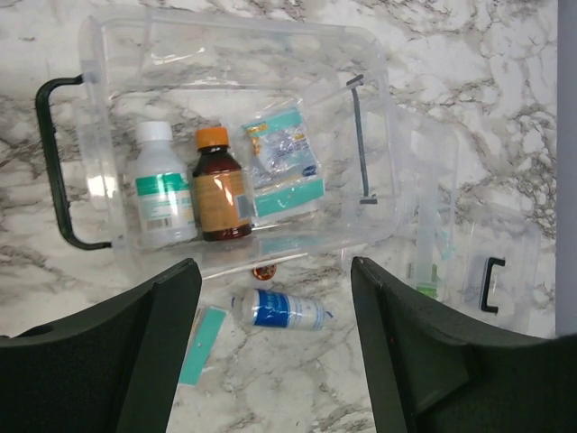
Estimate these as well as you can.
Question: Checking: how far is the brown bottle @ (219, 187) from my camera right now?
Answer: ~0.302m.

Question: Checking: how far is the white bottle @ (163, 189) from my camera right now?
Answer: ~0.281m.

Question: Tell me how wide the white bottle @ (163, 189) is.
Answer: ~0.041m.

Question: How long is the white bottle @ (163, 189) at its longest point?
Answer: ~0.101m.

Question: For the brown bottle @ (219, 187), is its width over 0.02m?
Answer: Yes.

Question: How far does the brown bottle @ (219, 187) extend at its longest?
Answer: ~0.098m.

